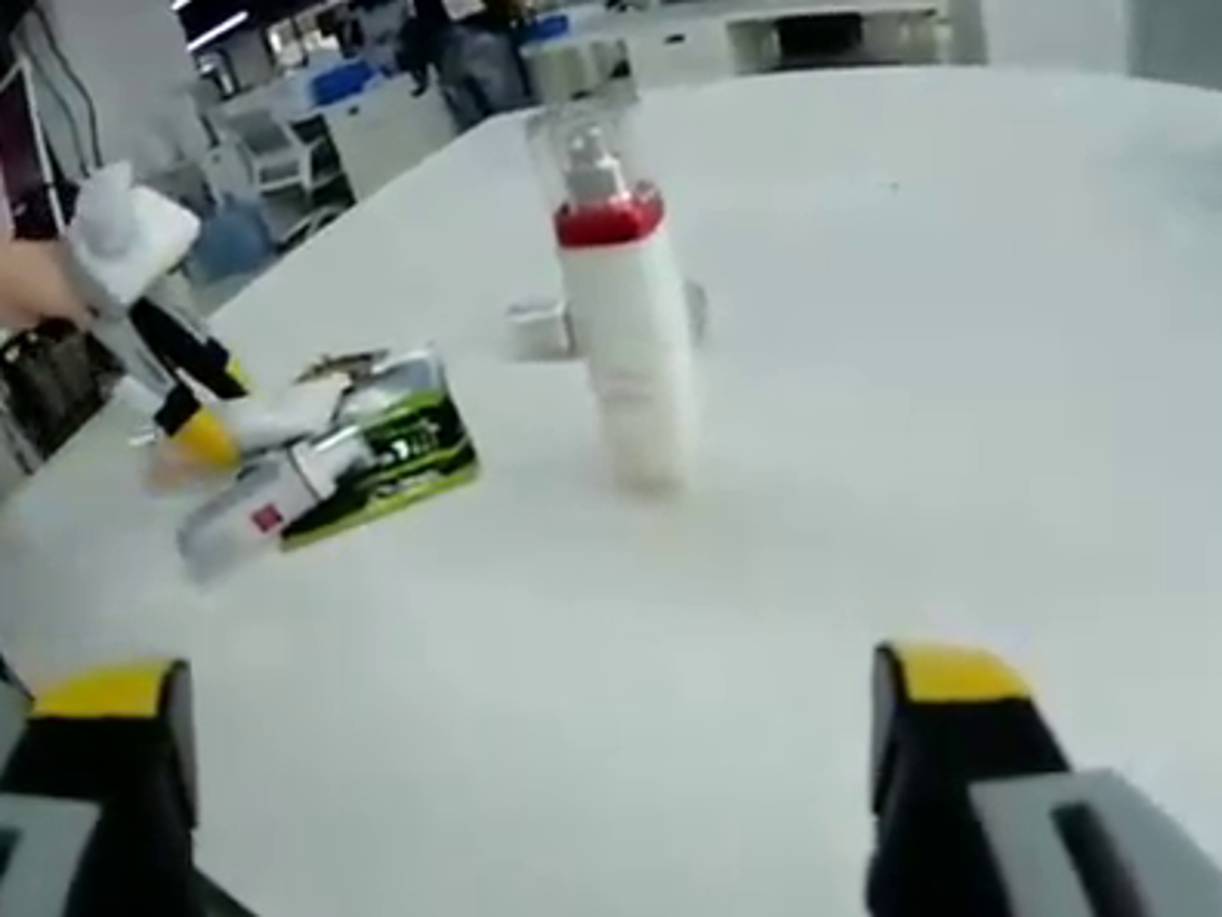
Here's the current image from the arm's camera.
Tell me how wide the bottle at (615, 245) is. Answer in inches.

1.7 inches

